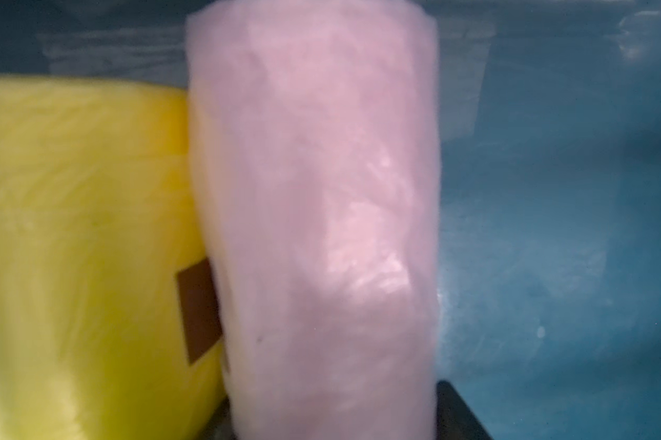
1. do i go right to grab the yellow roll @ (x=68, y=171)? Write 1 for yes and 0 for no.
0
